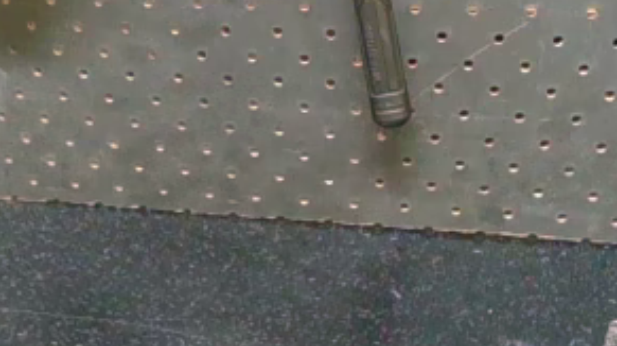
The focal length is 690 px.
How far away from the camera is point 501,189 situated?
1.181 ft

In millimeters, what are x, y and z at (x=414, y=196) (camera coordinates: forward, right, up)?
(369, 55, -12)

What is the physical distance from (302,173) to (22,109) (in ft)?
0.53

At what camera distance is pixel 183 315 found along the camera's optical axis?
339 mm

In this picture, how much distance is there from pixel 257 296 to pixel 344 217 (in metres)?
0.07

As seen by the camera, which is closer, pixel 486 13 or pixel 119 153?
pixel 486 13

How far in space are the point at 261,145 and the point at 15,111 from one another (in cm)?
14.3

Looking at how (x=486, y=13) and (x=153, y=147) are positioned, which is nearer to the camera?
(x=486, y=13)

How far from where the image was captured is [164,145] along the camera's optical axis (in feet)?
1.25

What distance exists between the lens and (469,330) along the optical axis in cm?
32.4

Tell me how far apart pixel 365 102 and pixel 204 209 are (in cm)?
11.3

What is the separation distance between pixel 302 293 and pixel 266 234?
0.05 meters

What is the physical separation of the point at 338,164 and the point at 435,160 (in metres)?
0.05

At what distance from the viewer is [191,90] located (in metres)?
0.36

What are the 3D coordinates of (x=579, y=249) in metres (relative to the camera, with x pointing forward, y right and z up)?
(0.365, 0.139, -0.039)

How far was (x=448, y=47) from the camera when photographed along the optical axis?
0.33m

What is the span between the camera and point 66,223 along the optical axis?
391 mm

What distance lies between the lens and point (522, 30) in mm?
320

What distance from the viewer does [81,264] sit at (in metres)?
0.37

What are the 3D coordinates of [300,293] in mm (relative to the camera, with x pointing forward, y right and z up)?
(345, -5, -59)
